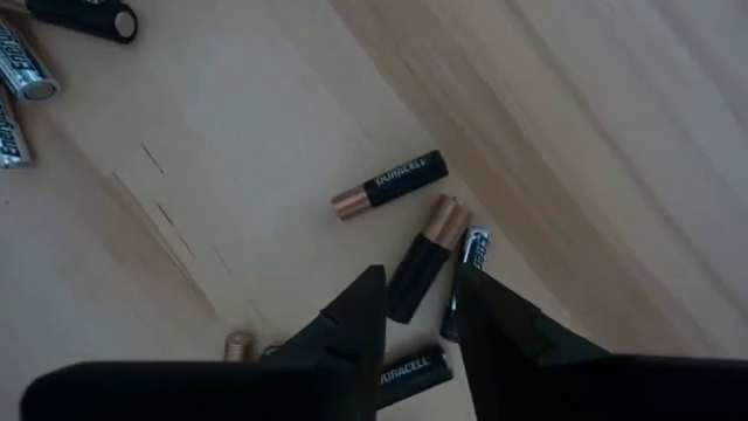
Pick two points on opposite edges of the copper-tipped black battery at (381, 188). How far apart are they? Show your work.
Physical size ≈ 4.3 cm
Opposite edges: (334, 210), (443, 161)
Size in the image = √((443 − 334)² + (210 − 161)²) = 120 px
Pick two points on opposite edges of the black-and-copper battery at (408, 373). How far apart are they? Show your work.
Physical size ≈ 1.4 cm
Opposite edges: (402, 358), (417, 393)
Size in the image = √((417 − 402)² + (393 − 358)²) = 38 px
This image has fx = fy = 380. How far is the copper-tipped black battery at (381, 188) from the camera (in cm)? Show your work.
Distance = focal length × physical size ÷ size in the image = 380 × 4.3 ÷ 120 = 13.6 cm
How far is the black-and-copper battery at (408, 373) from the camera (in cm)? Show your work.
Distance = focal length × physical size ÷ size in the image = 380 × 1.4 ÷ 38 = 14.0 cm
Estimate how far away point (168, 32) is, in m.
0.145
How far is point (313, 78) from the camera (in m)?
0.143
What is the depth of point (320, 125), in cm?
14.5
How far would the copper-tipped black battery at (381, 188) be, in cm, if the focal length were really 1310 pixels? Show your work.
Distance = focal length × physical size ÷ size in the image = 1310 × 4.3 ÷ 120 = 46.9 cm
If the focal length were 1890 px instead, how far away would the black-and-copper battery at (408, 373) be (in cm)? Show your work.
Distance = focal length × physical size ÷ size in the image = 1890 × 1.4 ÷ 38 = 69.6 cm
